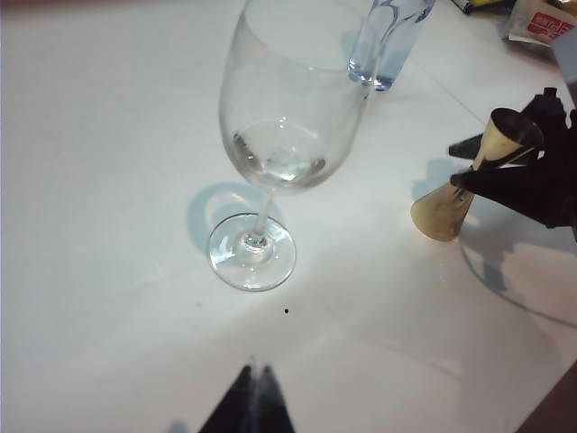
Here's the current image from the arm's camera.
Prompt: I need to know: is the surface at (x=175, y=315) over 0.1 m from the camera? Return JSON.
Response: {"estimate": true}

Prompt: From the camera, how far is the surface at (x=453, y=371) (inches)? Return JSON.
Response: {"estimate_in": 12.7}

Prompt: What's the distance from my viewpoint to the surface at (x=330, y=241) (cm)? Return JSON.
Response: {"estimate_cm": 36.7}

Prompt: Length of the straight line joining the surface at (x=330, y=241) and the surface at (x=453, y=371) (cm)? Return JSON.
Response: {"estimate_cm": 14.3}

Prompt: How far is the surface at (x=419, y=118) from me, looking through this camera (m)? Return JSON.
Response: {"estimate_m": 0.502}

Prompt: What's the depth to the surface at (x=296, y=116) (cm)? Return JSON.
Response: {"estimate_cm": 18.5}

